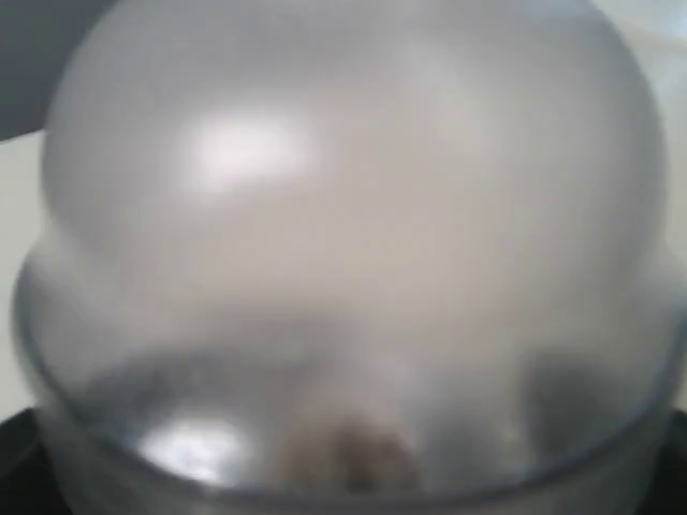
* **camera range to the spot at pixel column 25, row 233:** 43 centimetres
